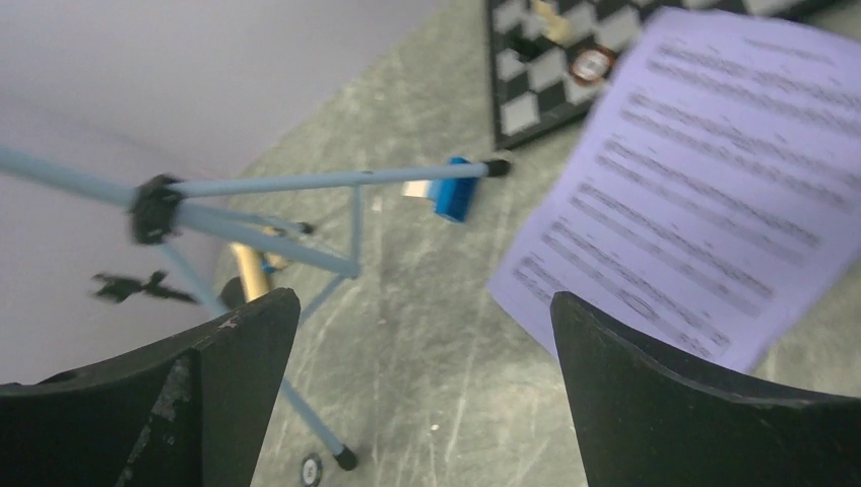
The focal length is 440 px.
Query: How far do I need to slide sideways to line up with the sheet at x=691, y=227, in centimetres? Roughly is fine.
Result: 19 centimetres to the right, approximately.
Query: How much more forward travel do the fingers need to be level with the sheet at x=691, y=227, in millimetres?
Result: Close to 135 millimetres.
